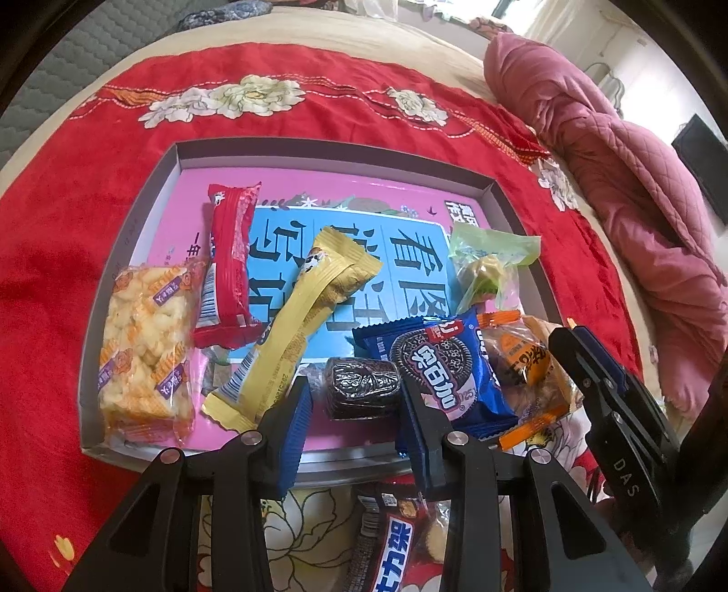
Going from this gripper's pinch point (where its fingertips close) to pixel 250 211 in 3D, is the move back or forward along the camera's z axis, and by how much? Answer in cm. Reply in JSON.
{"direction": "forward", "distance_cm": 2.7}

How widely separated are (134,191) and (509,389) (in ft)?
0.958

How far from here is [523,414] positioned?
13.1 cm

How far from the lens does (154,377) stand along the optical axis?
0.095 meters

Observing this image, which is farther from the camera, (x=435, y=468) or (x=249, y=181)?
(x=249, y=181)

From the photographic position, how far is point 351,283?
0.457 ft

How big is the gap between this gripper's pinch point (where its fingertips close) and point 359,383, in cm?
2.5

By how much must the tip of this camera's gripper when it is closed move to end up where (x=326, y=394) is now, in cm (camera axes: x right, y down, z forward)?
(-1.3, -0.2, -2.0)

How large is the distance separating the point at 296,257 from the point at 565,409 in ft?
0.642

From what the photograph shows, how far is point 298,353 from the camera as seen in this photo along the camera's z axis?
0.125m

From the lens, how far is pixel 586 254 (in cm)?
30.8

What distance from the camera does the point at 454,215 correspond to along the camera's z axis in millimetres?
233

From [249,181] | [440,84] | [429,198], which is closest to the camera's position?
[249,181]

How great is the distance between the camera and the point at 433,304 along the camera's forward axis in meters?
0.183

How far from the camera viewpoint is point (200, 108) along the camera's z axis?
0.216 metres

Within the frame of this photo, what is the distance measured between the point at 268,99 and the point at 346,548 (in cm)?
40.3

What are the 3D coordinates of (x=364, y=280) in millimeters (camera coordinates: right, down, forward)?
(3, -16, 143)

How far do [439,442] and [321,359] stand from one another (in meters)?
0.087

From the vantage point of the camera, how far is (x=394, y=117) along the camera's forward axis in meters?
0.279

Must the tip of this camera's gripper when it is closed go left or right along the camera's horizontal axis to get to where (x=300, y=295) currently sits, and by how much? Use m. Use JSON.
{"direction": "left", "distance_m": 0.025}

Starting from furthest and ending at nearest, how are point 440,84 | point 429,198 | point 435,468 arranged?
point 440,84 → point 429,198 → point 435,468

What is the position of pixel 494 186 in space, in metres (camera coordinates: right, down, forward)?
(0.136, -0.124, 0.235)

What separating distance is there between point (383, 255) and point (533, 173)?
347mm

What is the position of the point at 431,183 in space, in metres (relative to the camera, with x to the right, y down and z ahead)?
(0.068, -0.120, 0.237)

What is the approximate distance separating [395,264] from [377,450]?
0.119m

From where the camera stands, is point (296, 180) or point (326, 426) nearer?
point (326, 426)

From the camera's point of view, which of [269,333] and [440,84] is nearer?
[269,333]
